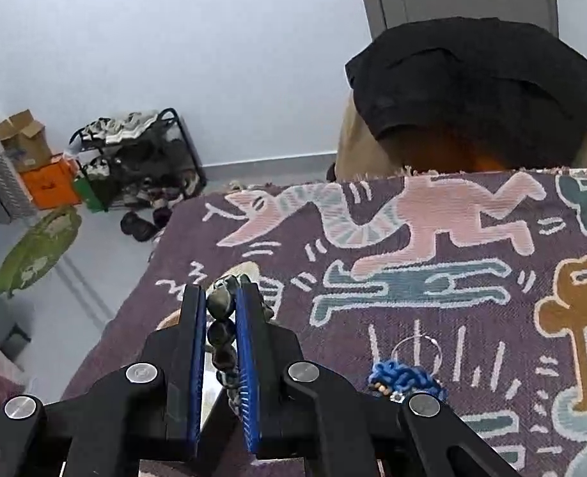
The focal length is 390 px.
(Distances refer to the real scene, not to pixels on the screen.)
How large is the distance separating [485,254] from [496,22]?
18.48 inches

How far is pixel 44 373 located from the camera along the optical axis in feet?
4.303

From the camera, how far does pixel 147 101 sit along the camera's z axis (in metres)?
1.856

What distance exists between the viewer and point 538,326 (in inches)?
13.61

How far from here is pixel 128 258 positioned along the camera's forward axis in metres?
1.798

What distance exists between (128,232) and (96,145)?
49.2 cm

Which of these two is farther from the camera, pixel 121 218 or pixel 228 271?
pixel 121 218

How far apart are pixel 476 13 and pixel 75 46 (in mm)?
1976

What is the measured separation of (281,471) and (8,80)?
261.8cm

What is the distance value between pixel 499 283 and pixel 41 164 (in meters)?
2.614

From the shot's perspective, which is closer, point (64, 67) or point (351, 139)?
point (351, 139)

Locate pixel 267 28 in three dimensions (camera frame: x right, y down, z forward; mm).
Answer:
(-84, -903, 1533)

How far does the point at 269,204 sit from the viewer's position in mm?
574

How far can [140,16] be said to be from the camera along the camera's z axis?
1534mm

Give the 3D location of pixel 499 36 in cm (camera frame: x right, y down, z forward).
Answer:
(39.3, -34.2, 57.8)

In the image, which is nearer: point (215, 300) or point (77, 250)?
point (215, 300)

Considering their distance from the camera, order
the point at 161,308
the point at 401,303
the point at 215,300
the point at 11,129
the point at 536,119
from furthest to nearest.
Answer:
the point at 11,129 > the point at 536,119 > the point at 161,308 > the point at 401,303 > the point at 215,300

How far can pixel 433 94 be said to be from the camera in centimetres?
61.2

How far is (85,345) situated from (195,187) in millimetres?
1017

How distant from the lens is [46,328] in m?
1.512

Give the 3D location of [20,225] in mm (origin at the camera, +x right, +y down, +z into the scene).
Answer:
(-1930, -53, 2330)

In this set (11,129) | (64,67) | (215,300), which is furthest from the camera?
(11,129)

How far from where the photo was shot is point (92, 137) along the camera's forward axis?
1785 millimetres
